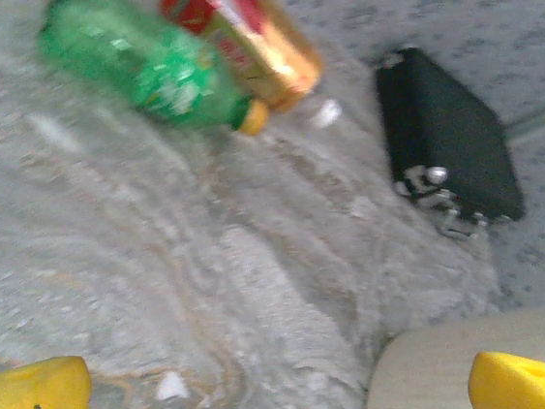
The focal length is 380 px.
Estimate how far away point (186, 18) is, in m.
0.31
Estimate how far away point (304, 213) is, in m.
0.37
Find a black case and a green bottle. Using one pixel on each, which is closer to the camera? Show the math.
Black case: pixel (453, 169), depth ≈ 47.1 cm
Green bottle: pixel (175, 78), depth ≈ 25.1 cm
Depths: 25.1 < 47.1
Closer to the camera: green bottle
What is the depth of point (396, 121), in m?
0.50
